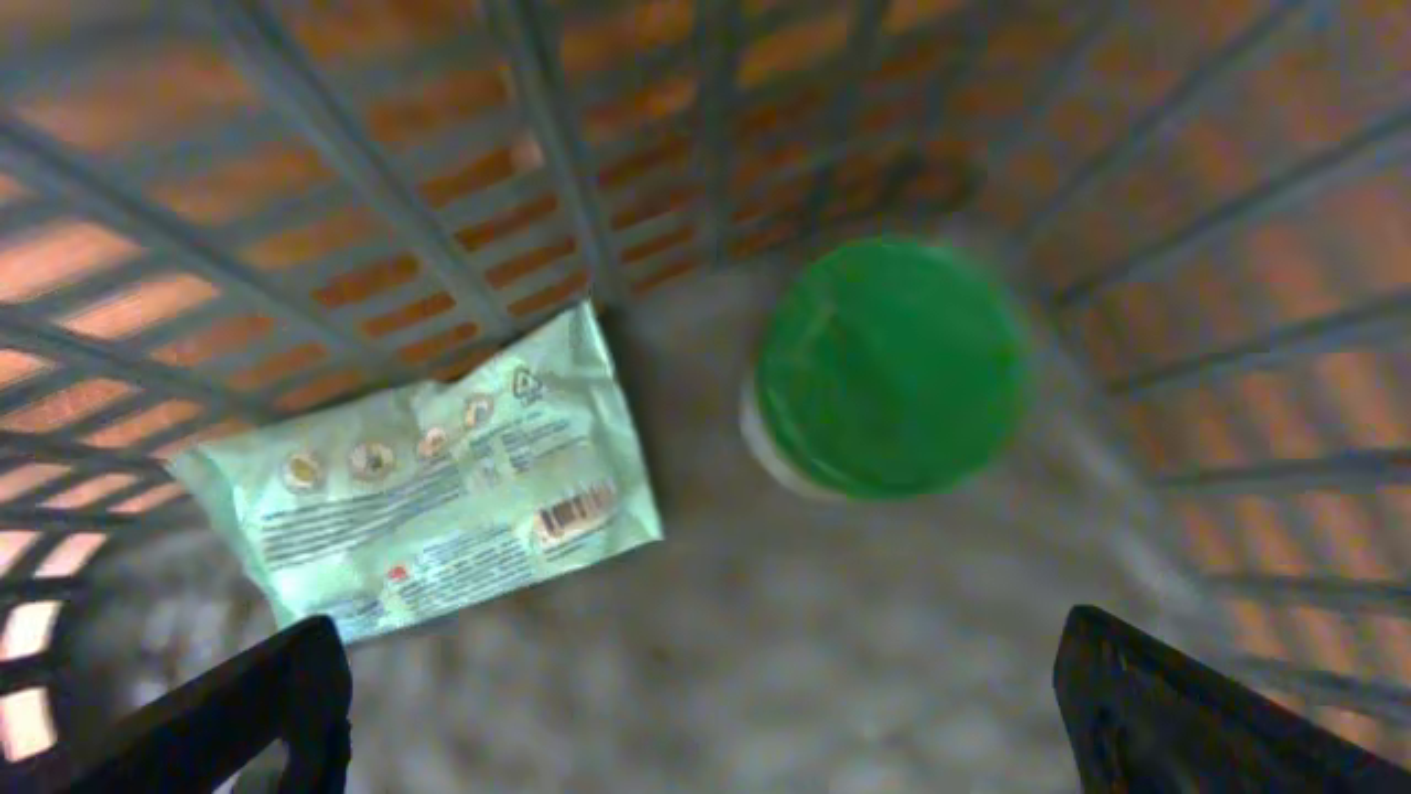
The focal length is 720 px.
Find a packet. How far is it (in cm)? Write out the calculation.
Location: (433, 495)
Endpoints: (244, 561), (628, 418)
Size in pixels = sqrt((628 - 244)^2 + (561 - 418)^2) = 410 px
Physical size: about 11.9 cm
Depth = focal length * physical size / size in pixels = 720 * 11.9 / 410 = 20.9 cm
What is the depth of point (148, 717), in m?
0.066
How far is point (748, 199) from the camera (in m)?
0.210
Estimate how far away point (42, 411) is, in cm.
15.9
